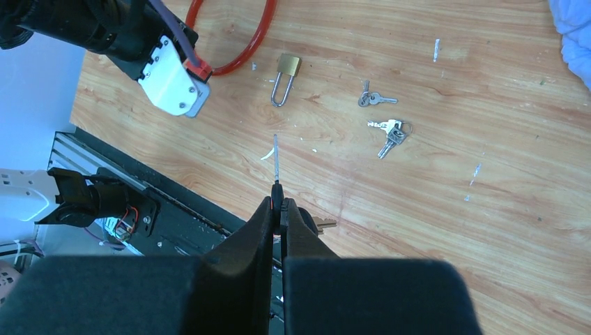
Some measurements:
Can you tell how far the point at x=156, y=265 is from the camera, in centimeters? 3.4 cm
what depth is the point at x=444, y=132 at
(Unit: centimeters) 33.5 cm
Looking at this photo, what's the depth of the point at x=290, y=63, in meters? 0.415 m
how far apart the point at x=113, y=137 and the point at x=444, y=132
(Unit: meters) 0.611 m
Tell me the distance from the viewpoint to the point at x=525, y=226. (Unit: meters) 0.299 m
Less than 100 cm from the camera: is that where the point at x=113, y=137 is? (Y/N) Y
